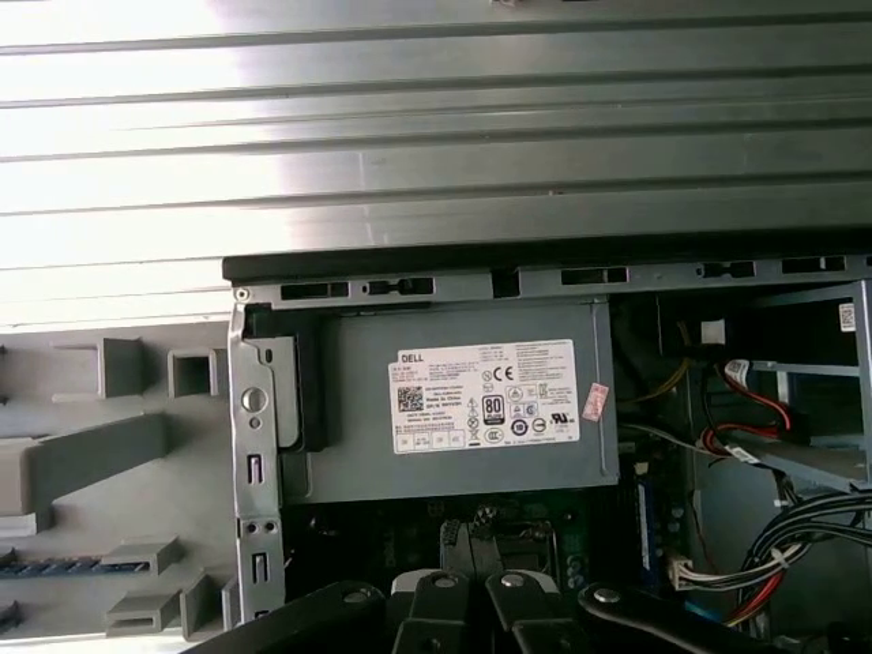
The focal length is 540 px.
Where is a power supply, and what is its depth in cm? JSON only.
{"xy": [458, 402], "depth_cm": 22.3}
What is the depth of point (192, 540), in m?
0.368
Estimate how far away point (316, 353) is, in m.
0.218
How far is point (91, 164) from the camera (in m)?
0.380
